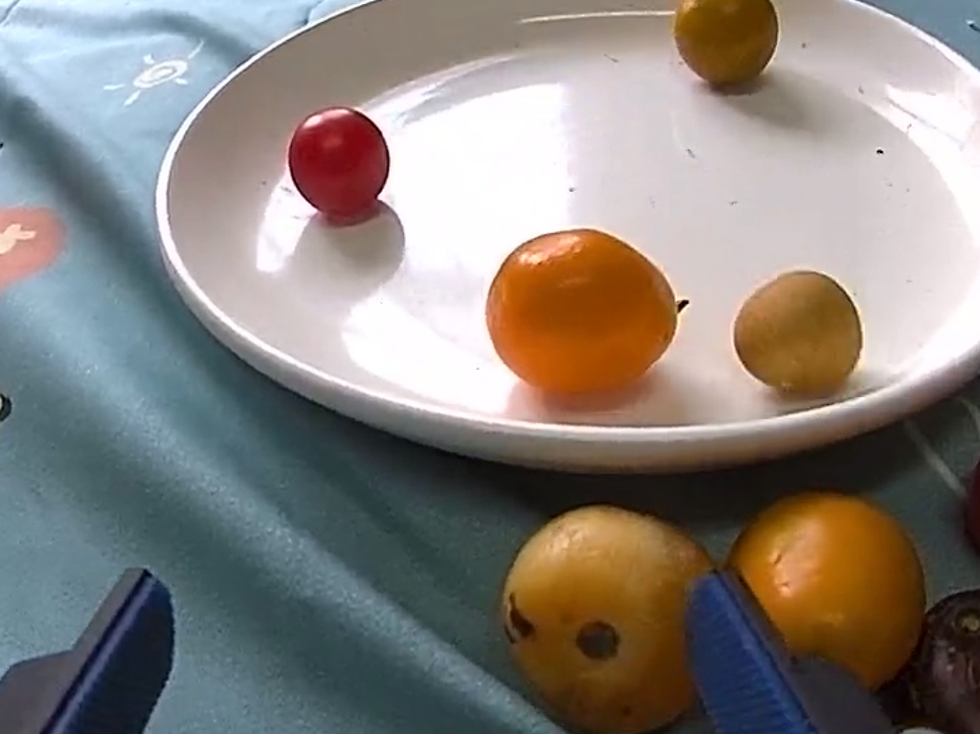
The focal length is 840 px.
### Grasp planning: width of the tomato located at x=339, y=152? No need to be exact. Tell me briefly.
Roughly 31 mm.

### Of the tomato located at x=339, y=152 and the orange fruit located at x=581, y=312, which one is farther from the camera? Answer in a sentence.
The farther one is the tomato.

### Is the width of the orange fruit located at x=581, y=312 above 20 mm? (yes/no)
Yes

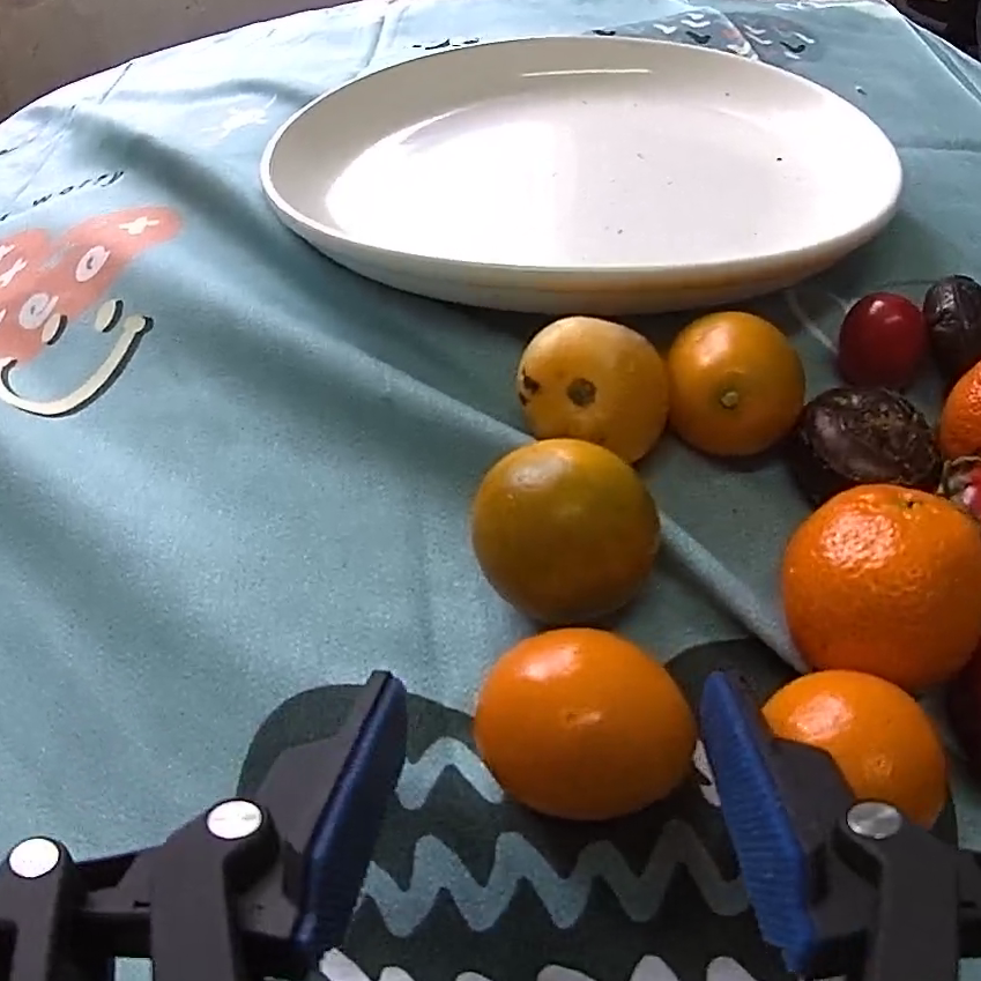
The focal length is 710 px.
### Of the tomato located at x=885, y=331 and the white plate located at x=551, y=173, which one is farther from the camera? Answer in a sentence.
The farther one is the white plate.

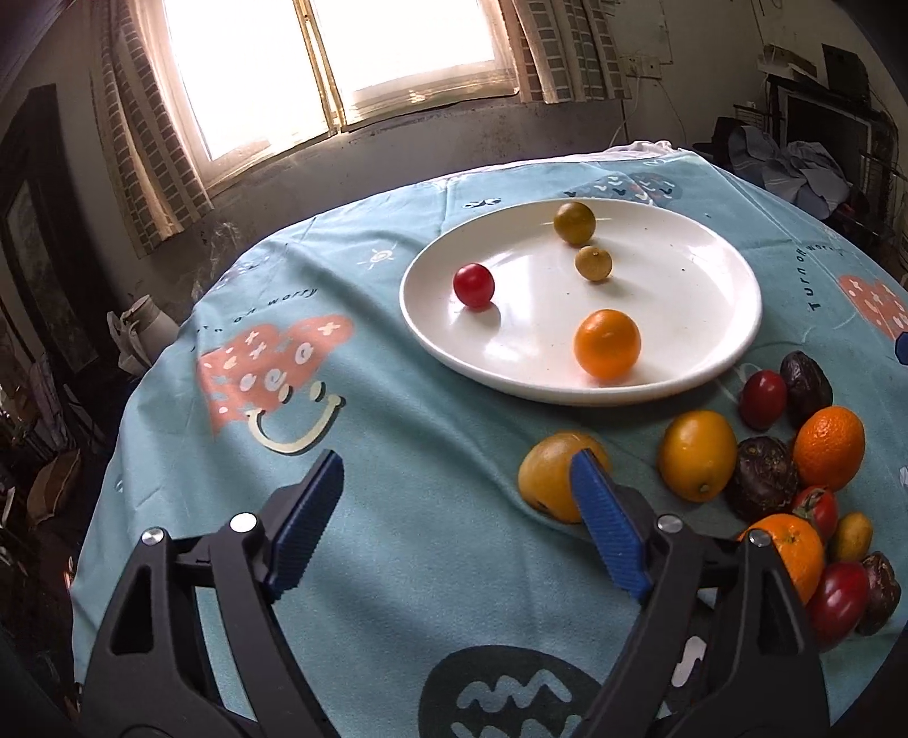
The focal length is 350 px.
### Of the orange fruit located at x=606, y=339 and the tomato located at x=474, y=282, which one is farther from the camera? Answer in a sentence.
The farther one is the tomato.

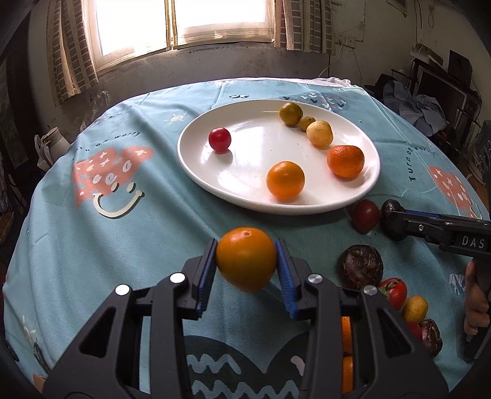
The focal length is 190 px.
### Of the white plate located at x=263, y=141 and the dark fruit located at x=362, y=266, which one is farther from the camera? Answer in a sentence.
The farther one is the white plate.

